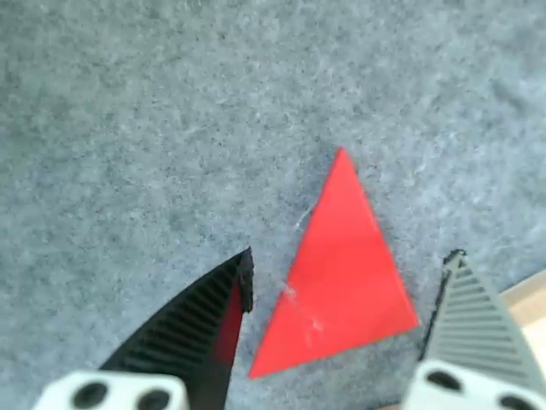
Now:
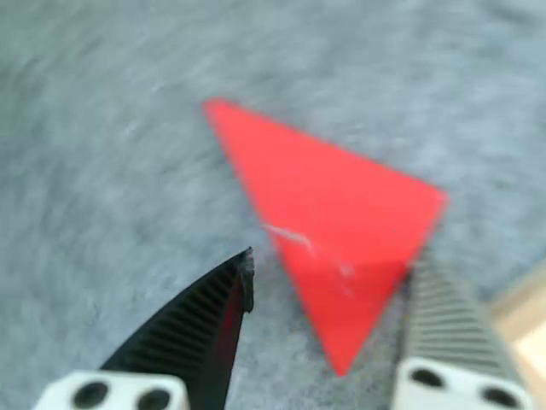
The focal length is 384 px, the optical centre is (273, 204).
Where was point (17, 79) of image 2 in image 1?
[98, 78]
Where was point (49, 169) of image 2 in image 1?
[108, 155]
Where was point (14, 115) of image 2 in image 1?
[89, 106]
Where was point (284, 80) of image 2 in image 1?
[319, 116]
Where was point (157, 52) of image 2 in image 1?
[221, 77]
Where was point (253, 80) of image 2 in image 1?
[295, 112]
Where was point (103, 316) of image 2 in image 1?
[125, 290]
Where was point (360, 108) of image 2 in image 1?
[376, 148]
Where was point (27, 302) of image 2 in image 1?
[59, 268]
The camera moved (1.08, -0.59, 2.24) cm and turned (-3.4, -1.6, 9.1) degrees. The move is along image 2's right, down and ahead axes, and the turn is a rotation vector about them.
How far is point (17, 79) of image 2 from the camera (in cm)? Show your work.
In image 1: (98, 78)
Lens distortion: small
Without the rotation = (98, 78) rotated by (3.4, 1.6, -9.1) degrees = (88, 83)
Shift in x = 88 - 17 = 71 px
Pixels from centre = 88 - 273 = -185 px
Depth = (focal length * move right - pixels from centre * move ahead) / shift = (384 * 1.08 - (-185) * 2.24) / 71 = (414.72 - (-414.4)) / 71 = 829.12 / 71 = 11.7 cm
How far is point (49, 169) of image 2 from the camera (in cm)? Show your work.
In image 1: (108, 155)
Lens distortion: small
Without the rotation = (108, 155) rotated by (3.4, 1.6, -9.1) degrees = (112, 158)
Shift in x = 112 - 49 = 63 px
Pixels from centre = 112 - 273 = -161 px
Depth = (focal length * move right - pixels from centre * move ahead) / shift = (384 * 1.08 - (-161) * 2.24) / 63 = (414.72 - (-360.64)) / 63 = 775.36 / 63 = 12.3 cm
